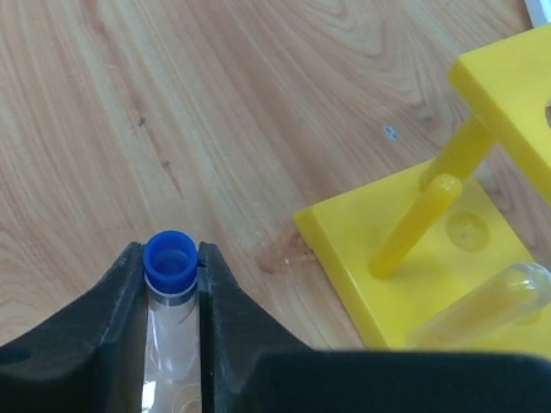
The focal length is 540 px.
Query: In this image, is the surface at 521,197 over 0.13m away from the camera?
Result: yes
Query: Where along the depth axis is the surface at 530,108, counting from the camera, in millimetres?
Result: 164mm
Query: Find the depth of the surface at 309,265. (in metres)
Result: 0.231m
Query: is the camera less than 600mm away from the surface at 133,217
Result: yes
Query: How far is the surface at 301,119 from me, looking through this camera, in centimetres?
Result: 26.4cm
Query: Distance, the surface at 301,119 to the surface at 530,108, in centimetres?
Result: 11.7cm
